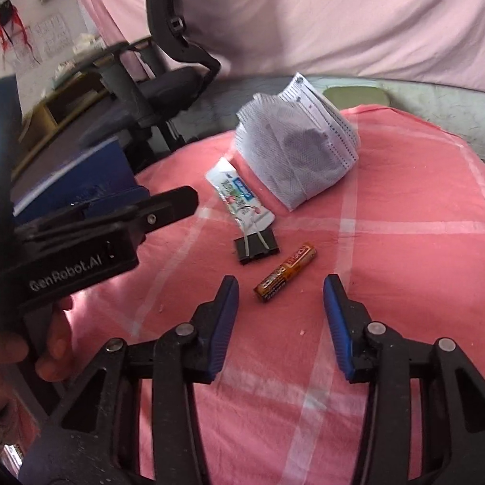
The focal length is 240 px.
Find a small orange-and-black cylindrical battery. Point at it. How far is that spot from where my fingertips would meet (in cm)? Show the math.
Where the fingertips would meet: pixel (281, 288), depth ≈ 12.9 cm
Small orange-and-black cylindrical battery: pixel (286, 272), depth ≈ 12.3 cm
Forward = object depth - fingertip depth = 12.3 - 12.9 = -0.6 cm
Right of the fingertips ≈ 0.2 cm
Down from the fingertips ≈ -1.1 cm
Distance = sqrt(forward^2 + right^2 + down^2) = sqrt((-0.6)^2 + 0.2^2 + (-1.1)^2) = 1.3 cm
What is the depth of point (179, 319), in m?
0.118
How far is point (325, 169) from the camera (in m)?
0.149
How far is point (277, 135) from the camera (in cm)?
14.9
